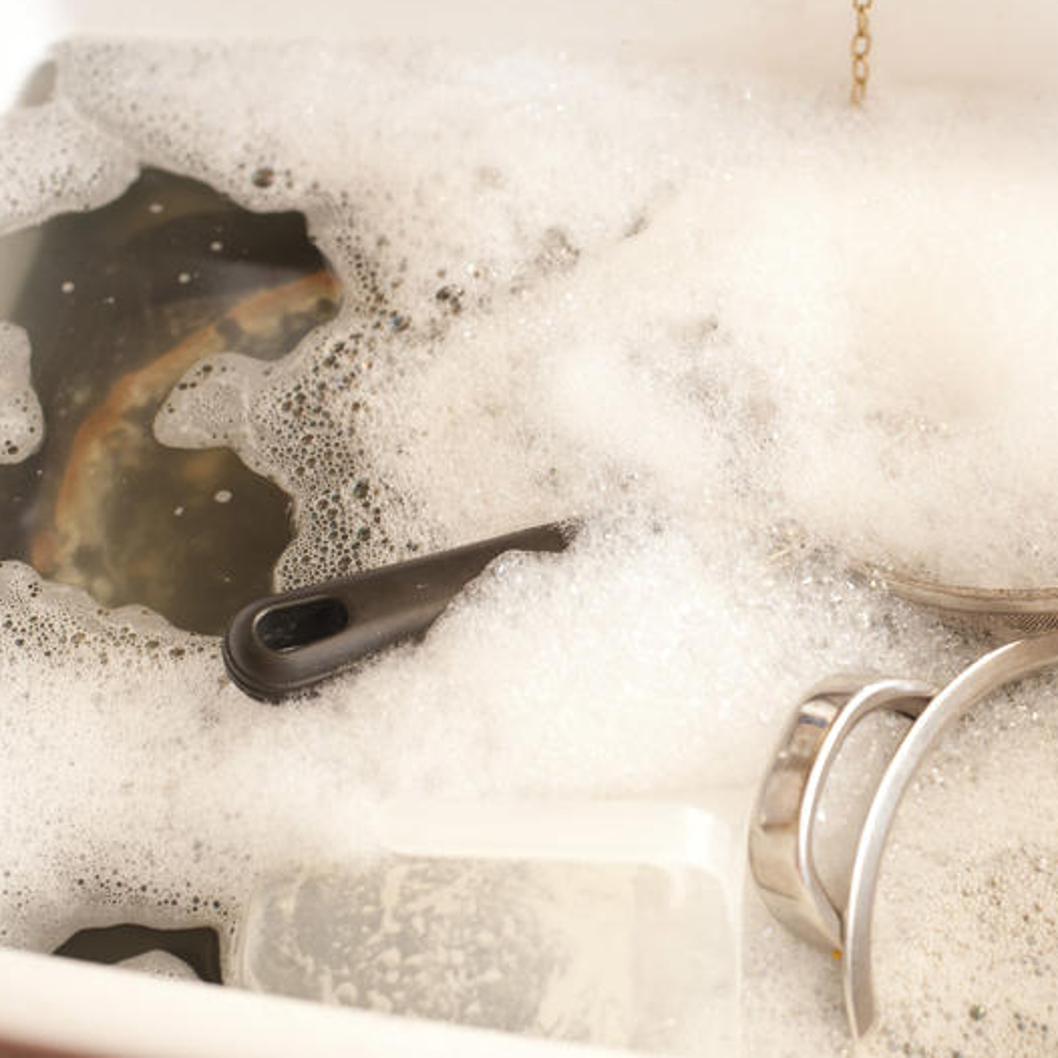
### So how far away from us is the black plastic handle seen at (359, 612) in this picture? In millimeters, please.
Estimated at 669 mm.

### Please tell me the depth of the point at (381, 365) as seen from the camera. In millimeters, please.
It's about 780 mm away.

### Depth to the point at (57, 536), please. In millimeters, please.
750 mm, roughly.

